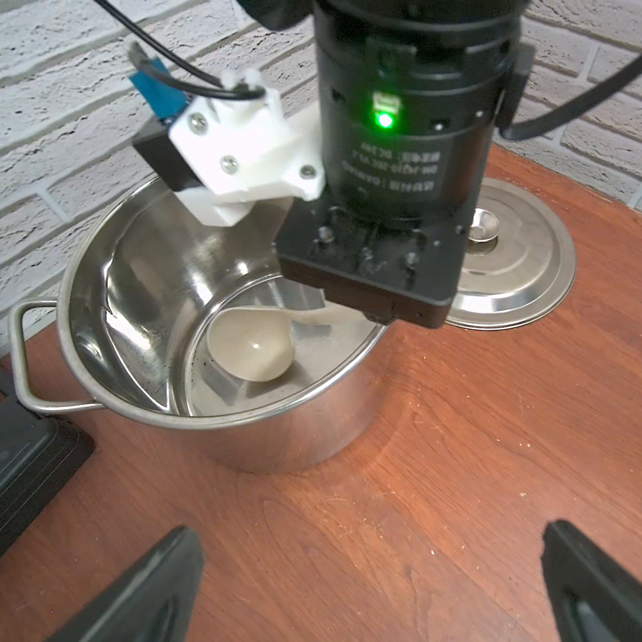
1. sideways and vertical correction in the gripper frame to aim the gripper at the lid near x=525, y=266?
It's 191 mm to the right and 50 mm down.
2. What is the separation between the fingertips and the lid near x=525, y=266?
427 mm from the fingertips.
